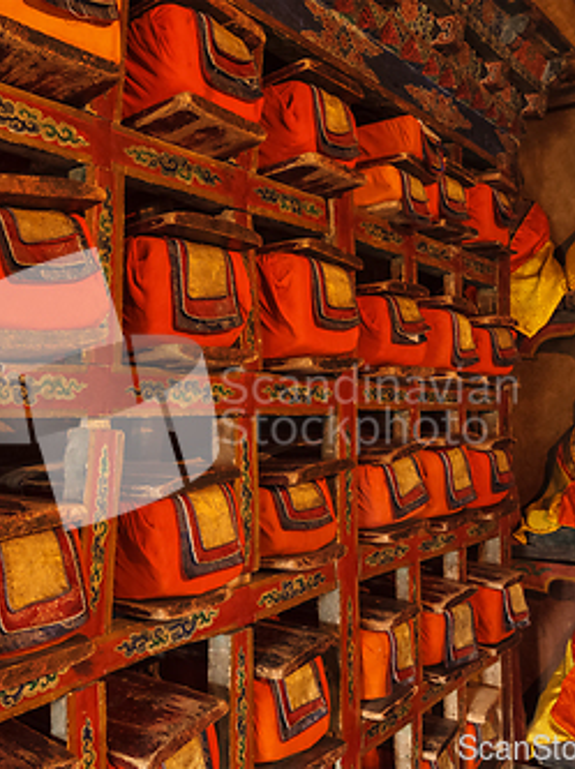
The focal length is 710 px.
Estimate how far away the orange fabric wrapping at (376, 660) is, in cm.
349.2
